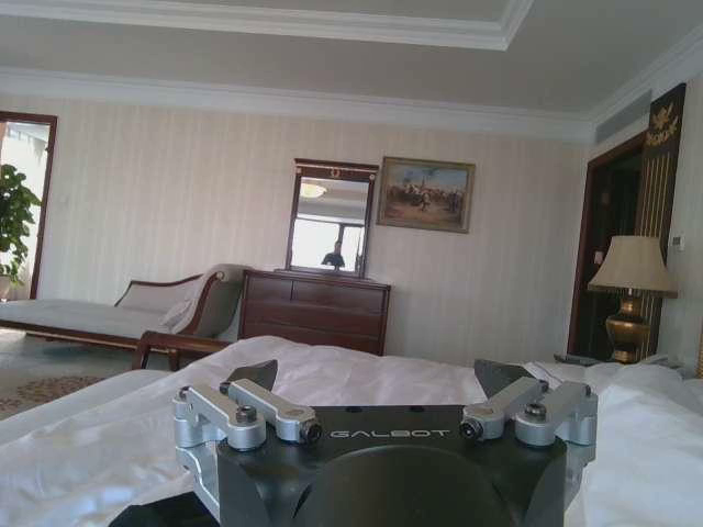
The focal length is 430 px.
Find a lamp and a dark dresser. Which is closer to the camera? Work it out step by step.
Lamp: pixel (633, 268), depth: about 230.1 cm
Dark dresser: pixel (303, 307), depth: about 332.7 cm
Comparison: 230.1 < 332.7
Answer: lamp
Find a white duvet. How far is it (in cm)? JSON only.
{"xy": [103, 460], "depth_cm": 67.0}
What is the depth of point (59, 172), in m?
3.921
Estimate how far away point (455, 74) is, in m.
3.152
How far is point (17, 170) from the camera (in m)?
4.290
